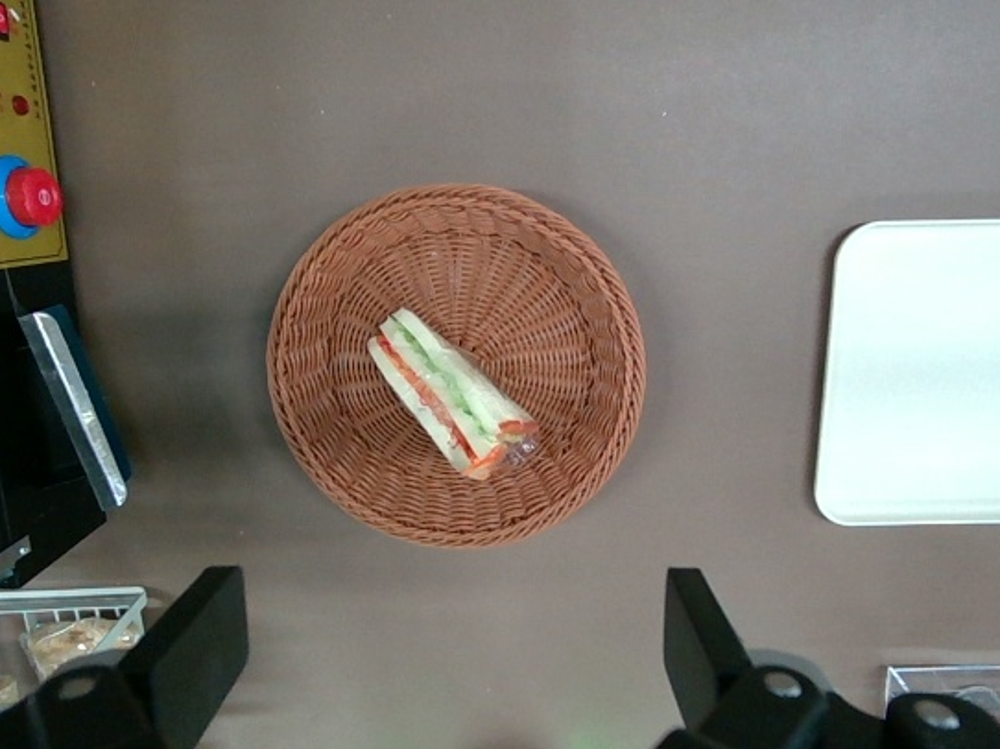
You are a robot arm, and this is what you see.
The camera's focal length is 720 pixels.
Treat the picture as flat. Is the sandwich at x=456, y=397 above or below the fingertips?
above
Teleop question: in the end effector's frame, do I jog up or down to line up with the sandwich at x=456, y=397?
down
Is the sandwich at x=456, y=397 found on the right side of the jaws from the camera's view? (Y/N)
N
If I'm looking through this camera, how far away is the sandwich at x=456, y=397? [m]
0.515m
